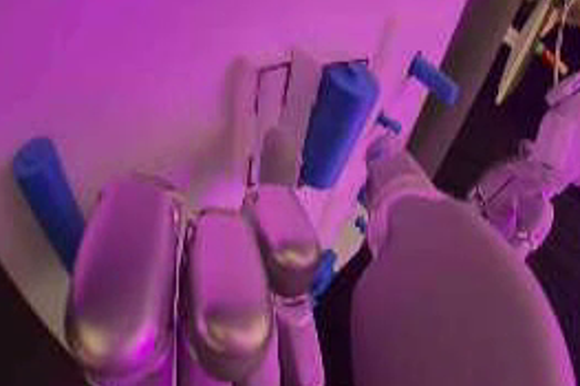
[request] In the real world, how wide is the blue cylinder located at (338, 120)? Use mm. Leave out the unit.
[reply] 30
